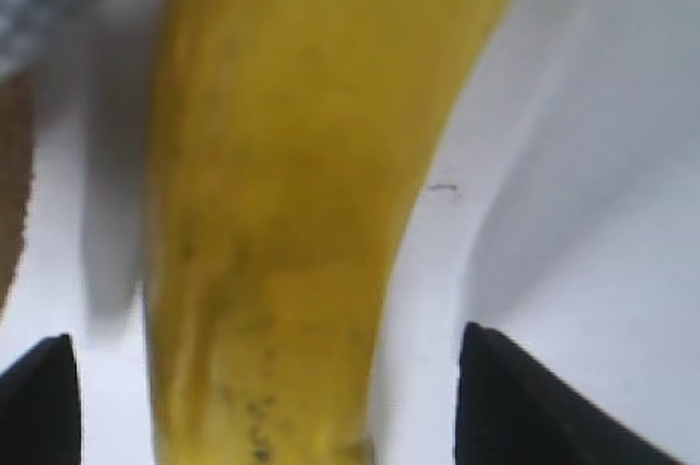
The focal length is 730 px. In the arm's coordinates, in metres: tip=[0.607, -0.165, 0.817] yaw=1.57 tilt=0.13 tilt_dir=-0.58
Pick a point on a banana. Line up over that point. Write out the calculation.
Banana: pixel (331, 24)
Where the gripper would land: (265, 383)
Error right in the picture ≈ 0.007 m
Error up in the picture ≈ 0.064 m
Picture right, in the arm's axes = (cos(yaw), sin(yaw)) = (cos(1.57), sin(1.57)) = (0.001, 1.000)
Picture up, in the arm's axes = (-sin(yaw), cos(yaw)) = (-1.000, 0.001)
Move = error right × picture right + error up × picture up = 0.007 × (0.001, 1.000) + 0.064 × (-1.000, 0.001) = (-0.064, 0.007) m
Goal = tip + move = (0.607, -0.165) + (-0.064, 0.007) = (0.543, -0.158) m
Distance to move = √((-0.064)² + 0.007²) = 0.064 m
Lined up before moving (within 0.02 m)? 0.064 ≥ 0.02, so no
